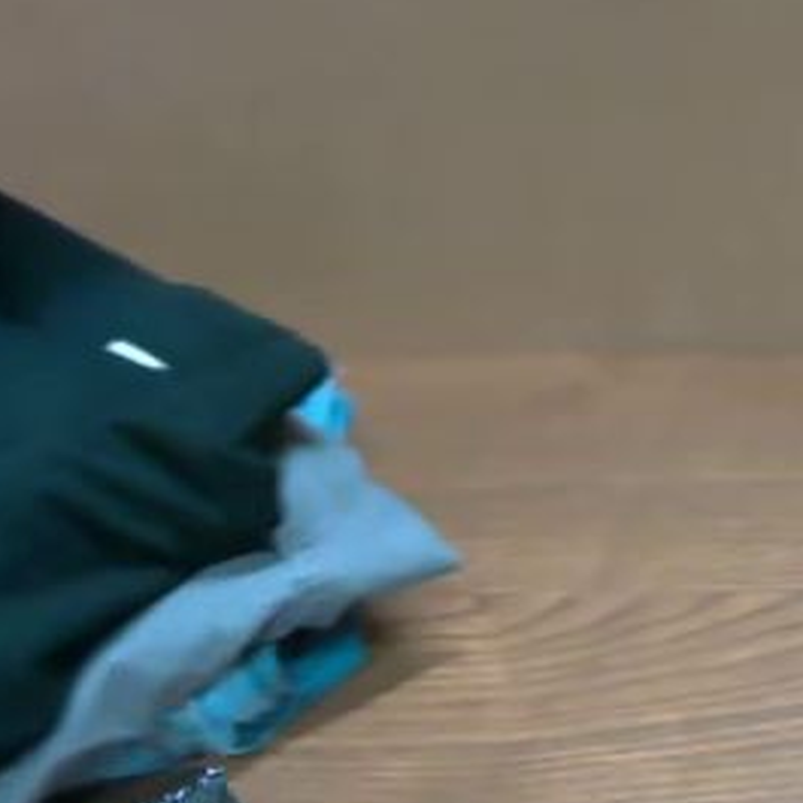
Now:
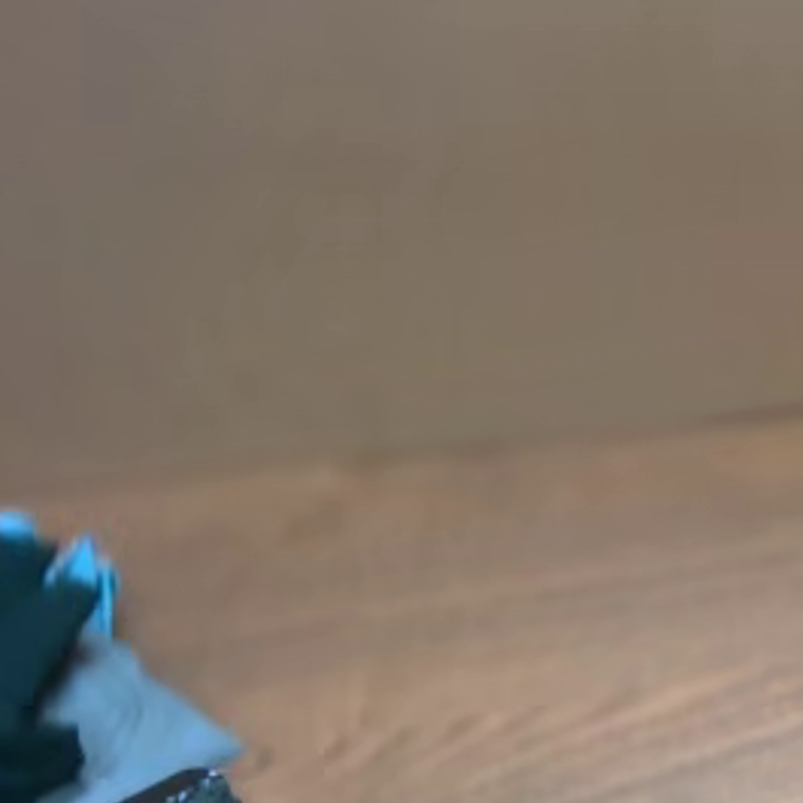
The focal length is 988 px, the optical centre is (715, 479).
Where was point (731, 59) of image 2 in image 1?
out of view
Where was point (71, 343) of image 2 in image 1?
[345, 180]
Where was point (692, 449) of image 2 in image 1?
out of view
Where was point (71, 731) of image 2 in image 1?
[277, 482]
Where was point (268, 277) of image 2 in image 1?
[546, 116]
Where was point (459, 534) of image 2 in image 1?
[717, 421]
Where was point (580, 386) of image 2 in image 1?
out of view
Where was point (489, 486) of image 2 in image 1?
[754, 381]
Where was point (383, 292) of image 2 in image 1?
[664, 144]
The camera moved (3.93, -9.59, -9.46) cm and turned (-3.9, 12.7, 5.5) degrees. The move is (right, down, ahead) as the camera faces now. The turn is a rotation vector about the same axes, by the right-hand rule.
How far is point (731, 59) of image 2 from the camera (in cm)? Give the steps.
Match in image 1: out of view, so can't triangulate
Depth ≈ 56.6 cm
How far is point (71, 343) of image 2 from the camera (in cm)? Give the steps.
Match in image 1: (345, 180)
Lens distortion: too large to triangulate
Depth ≈ 56.7 cm
